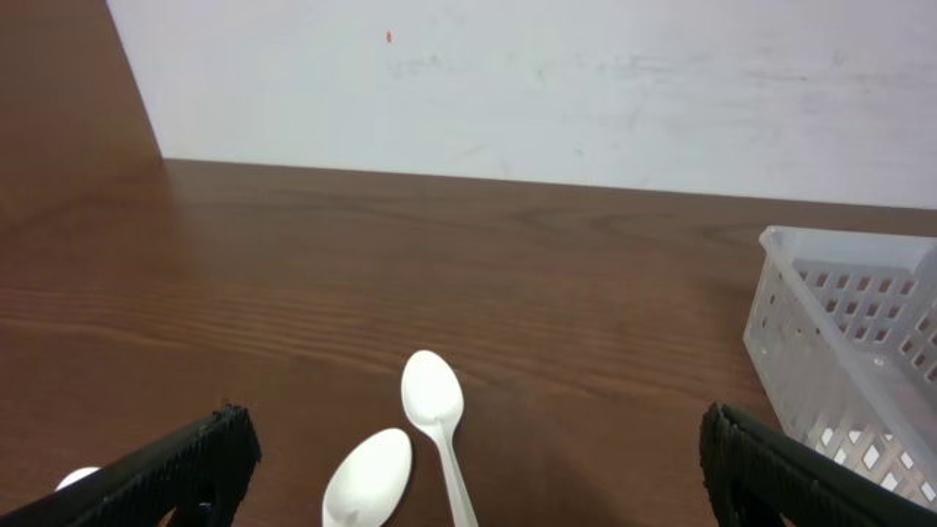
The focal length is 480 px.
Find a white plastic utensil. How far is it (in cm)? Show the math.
Location: (366, 488)
Edge pixels: (340, 467), (401, 497)
Size in pixels = √((401 - 340)² + (497 - 467)²) = 68 px
Physical size ≈ 3.8 cm
Distance from the camera = focal length · physical size / size in pixels = 480 · 3.8 / 68 = 26.8 cm
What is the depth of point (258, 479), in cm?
26.0
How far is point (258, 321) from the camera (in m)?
0.374
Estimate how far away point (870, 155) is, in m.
0.524
